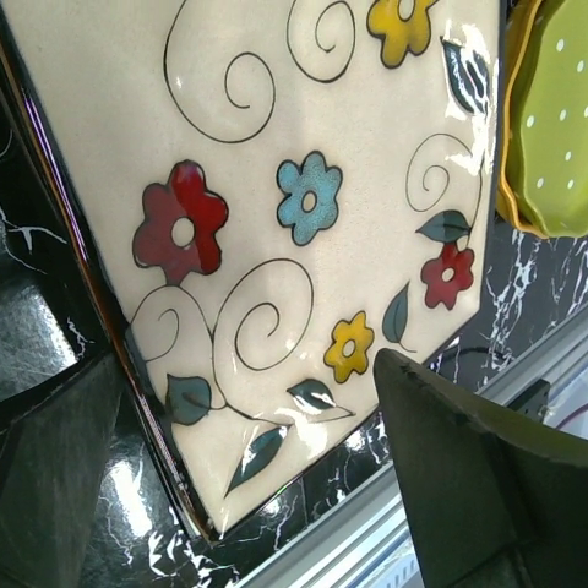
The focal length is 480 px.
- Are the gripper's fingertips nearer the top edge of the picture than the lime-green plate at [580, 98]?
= no
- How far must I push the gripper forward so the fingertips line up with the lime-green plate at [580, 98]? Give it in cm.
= 24.5
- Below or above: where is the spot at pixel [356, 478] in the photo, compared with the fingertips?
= below
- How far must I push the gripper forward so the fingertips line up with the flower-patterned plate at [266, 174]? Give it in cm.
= 5.8
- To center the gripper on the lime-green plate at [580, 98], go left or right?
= right
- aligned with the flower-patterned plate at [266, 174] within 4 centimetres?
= yes
